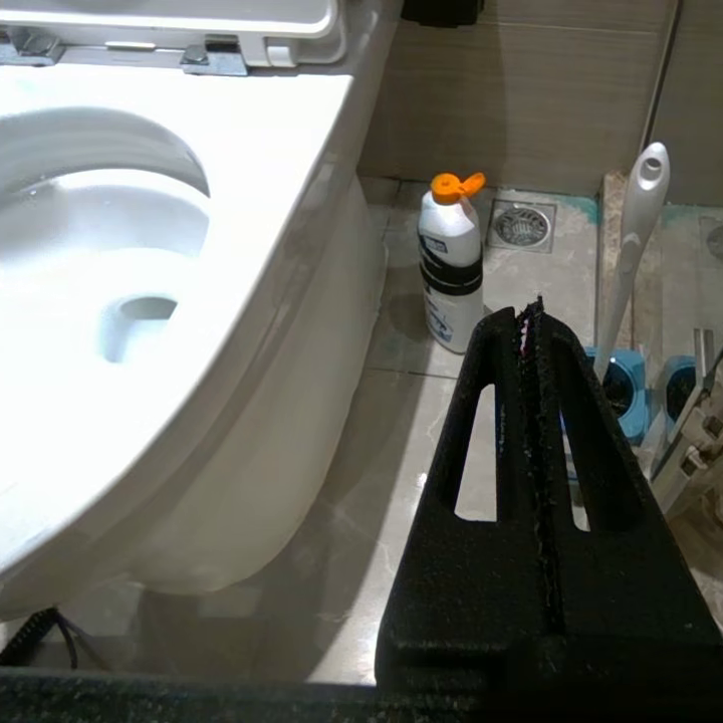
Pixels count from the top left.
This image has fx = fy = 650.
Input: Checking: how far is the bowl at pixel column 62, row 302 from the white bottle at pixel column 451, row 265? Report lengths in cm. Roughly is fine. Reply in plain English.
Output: Measured point to point, the bowl at pixel column 62, row 302 and the white bottle at pixel column 451, row 265 are 38 cm apart.
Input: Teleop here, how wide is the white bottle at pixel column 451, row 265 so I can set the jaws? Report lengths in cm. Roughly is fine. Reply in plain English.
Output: The white bottle at pixel column 451, row 265 is approximately 7 cm in width.
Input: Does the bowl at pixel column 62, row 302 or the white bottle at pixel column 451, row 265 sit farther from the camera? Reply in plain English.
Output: In this photo, of the bowl at pixel column 62, row 302 and the white bottle at pixel column 451, row 265, the more distant one is the white bottle.
